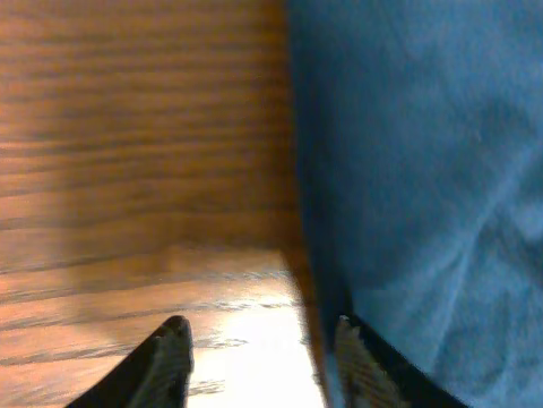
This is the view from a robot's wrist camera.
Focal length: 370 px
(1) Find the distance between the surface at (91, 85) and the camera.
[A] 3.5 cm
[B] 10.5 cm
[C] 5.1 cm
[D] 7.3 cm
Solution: [B] 10.5 cm
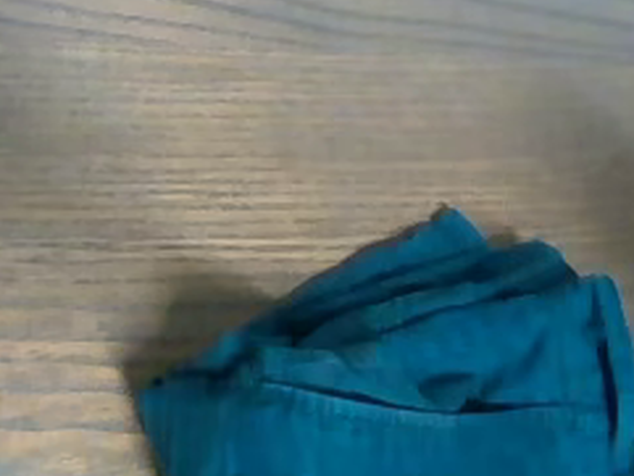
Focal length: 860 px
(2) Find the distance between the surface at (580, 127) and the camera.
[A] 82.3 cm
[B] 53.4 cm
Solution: [B] 53.4 cm
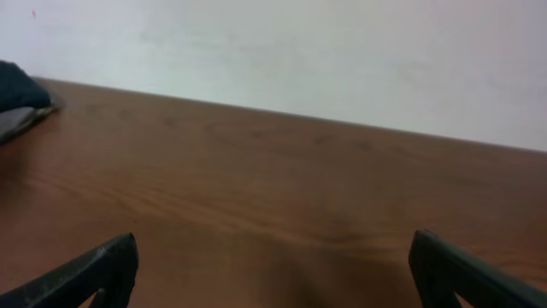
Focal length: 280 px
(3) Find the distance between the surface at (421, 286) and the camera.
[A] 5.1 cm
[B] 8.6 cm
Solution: [B] 8.6 cm
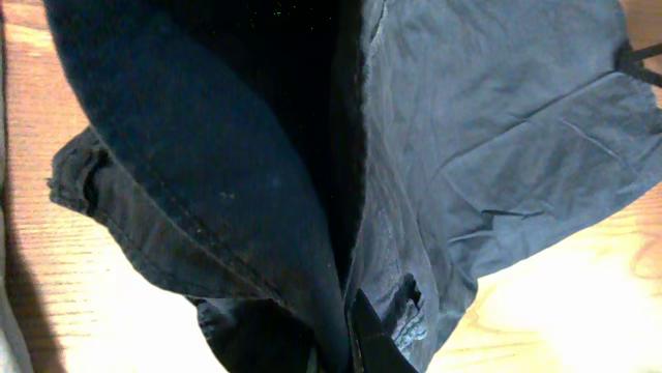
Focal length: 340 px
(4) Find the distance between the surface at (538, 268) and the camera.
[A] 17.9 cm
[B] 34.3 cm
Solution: [B] 34.3 cm
